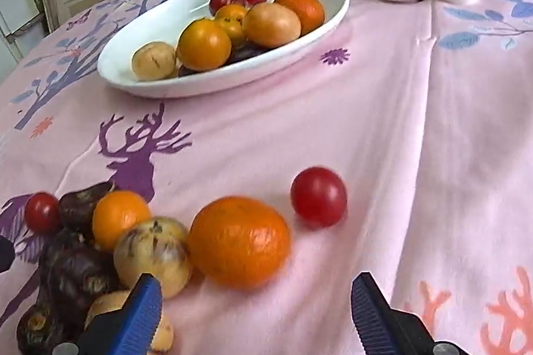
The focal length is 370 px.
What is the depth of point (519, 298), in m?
0.127
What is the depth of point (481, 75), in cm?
22.7
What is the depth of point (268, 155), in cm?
22.8
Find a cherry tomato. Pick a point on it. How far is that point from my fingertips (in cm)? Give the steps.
Where the fingertips would meet: at (261, 287), depth ≈ 12.9 cm
Cherry tomato: at (320, 195), depth ≈ 17.1 cm
Forward = object depth − fingertip depth = 17.1 − 12.9 = 4.2 cm
Right of the fingertips ≈ 2.8 cm
Down from the fingertips ≈ -3.2 cm
Straight-line distance = √(forward² + right² + down²) = √(4.2² + 2.8² + (-3.2)²) = 6.0 cm
